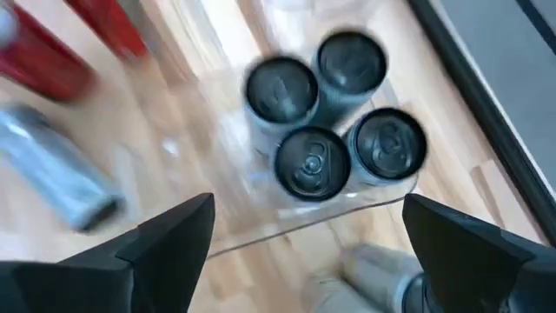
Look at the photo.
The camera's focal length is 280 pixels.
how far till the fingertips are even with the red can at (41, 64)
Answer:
19.1 centimeters
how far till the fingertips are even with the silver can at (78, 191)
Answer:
15.9 centimeters
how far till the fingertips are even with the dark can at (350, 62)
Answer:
13.2 centimeters
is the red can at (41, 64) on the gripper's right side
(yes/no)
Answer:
No
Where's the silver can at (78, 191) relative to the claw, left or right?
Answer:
Left
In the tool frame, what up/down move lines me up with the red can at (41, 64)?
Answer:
Up by 4.6 centimeters
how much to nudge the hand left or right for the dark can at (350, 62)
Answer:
Right by 4.1 centimeters
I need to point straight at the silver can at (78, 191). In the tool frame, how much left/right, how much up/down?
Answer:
Left by 22.0 centimeters, down by 7.6 centimeters
